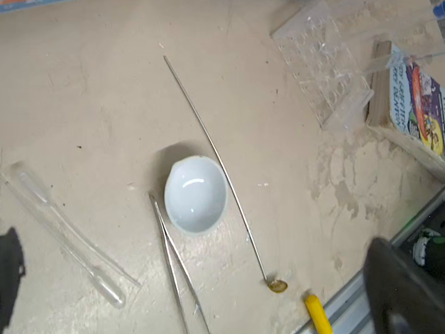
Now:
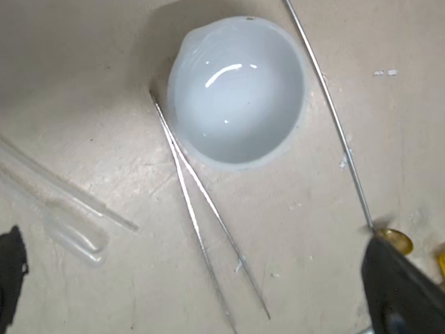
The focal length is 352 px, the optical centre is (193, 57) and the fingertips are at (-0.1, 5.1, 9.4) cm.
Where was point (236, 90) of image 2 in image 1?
[193, 194]
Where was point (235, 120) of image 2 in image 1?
[194, 210]
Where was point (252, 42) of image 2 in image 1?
[201, 168]
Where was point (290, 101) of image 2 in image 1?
[219, 200]
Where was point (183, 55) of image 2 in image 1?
[171, 176]
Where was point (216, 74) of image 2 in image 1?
[185, 185]
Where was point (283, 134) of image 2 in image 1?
[216, 219]
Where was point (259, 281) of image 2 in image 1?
[208, 320]
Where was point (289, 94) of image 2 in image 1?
[219, 196]
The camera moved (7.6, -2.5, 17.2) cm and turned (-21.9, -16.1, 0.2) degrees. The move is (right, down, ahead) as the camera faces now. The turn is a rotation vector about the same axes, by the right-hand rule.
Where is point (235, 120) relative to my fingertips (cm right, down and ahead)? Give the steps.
Same point in image 1: (194, 210)
Lens distortion: small
Corrected for the turn = (194, 210) rotated by (21.9, 16.1, -0.2) degrees = (293, 69)
Shift in x = 293 - 235 = 58 px
Pixels from centre = 293 - 193 = 100 px
Depth = (focal length * move right - pixels from centre * move ahead) / shift = (352 * 7.6 - 100 * 17.2) / 58 = (2675.2 - 1720) / 58 = 955.2 / 58 = 16.5 cm
Right of the camera ≈ 2.0 cm
Down from the camera ≈ 2.8 cm
From the fingertips = (right, down, depth) - fingertips = (2.0, 2.8, 16.5) - (-0.1, 5.1, 9.4) = (2.1, -2.3, 7.1) cm
Is that point where the fingertips would close? no
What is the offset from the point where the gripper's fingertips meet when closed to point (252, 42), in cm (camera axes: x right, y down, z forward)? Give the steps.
Same point in image 1: (201, 168)
Lens distortion: small
Corrected for the turn = (201, 168) rotated by (21.9, 16.1, -0.2) degrees = (302, 31)
Shift in x = 302 - 252 = 50 px
Pixels from centre = 302 - 193 = 109 px
Depth = (focal length * move right - pixels from centre * move ahead) / shift = (352 * 7.6 - 109 * 17.2) / 50 = (2675.2 - 1874.8) / 50 = 800.4 / 50 = 16.0 cm
Right of the camera = (x - centre x) * depth / focal length = (252 - 193) * 16.0 / 352 = 2.7 cm
Down from the camera = (y - centre y) * depth / focal length = (42 - 57) * 16.0 / 352 = -0.7 cm
From the fingertips = (right, down, depth) - fingertips = (2.7, -0.7, 16.0) - (-0.1, 5.1, 9.4) = (2.8, -5.8, 6.6) cm
Is that point where the fingertips would close? no
